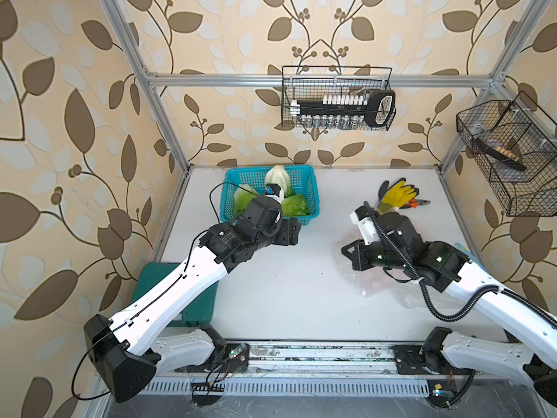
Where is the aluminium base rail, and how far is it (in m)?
(320, 371), 0.747 m
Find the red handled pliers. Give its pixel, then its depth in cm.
(413, 203), 107.8 cm
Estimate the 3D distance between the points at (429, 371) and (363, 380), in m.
0.176
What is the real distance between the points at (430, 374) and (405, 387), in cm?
7.8
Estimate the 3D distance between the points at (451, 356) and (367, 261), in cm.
28.1
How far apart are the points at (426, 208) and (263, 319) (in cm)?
81.4
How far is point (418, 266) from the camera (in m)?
0.509
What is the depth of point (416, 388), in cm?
71.3
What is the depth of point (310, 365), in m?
0.747
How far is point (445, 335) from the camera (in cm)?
65.0
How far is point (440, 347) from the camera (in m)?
0.634
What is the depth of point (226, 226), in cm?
53.1
